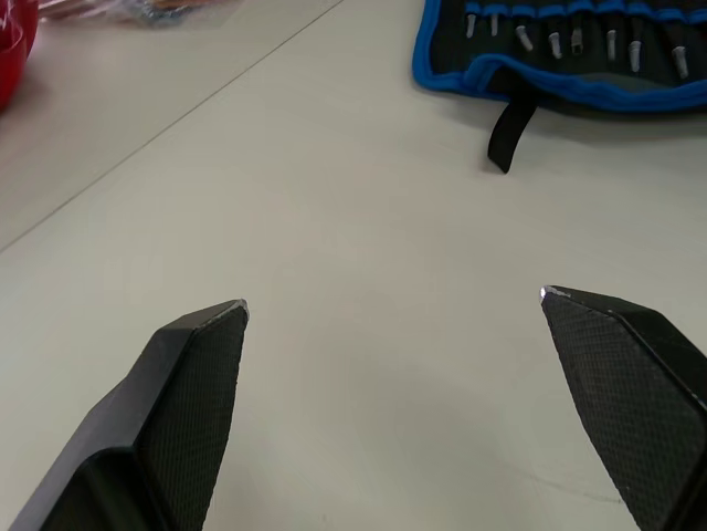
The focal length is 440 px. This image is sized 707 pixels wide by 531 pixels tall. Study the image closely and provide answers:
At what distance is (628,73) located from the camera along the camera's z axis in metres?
0.24

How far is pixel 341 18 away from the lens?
0.33 metres

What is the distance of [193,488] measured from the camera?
68 mm

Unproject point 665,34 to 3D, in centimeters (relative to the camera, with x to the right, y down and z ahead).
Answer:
(18.4, -13.5, 25.3)

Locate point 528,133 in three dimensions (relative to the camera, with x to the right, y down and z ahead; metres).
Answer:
(0.095, -0.071, 0.234)

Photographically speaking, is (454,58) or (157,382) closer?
(157,382)

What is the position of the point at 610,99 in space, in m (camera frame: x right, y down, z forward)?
(0.133, -0.085, 0.222)

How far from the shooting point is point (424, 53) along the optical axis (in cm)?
27.5

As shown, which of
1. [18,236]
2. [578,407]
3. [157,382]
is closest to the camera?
[157,382]

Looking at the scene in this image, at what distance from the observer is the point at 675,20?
0.843 ft

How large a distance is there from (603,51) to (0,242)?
1.149ft

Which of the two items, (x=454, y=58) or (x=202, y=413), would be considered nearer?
(x=202, y=413)

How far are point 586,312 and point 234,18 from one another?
35.8cm

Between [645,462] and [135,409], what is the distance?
0.08 m

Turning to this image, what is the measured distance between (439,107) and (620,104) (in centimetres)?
9.4

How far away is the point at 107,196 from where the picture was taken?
239 mm

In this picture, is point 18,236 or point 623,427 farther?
point 18,236

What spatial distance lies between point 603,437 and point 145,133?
281 mm

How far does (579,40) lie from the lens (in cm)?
25.3

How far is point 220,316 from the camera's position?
0.08m

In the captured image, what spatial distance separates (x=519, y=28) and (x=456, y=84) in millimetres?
63

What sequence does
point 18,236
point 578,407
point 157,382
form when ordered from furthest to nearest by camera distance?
point 18,236, point 578,407, point 157,382

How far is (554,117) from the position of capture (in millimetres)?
239
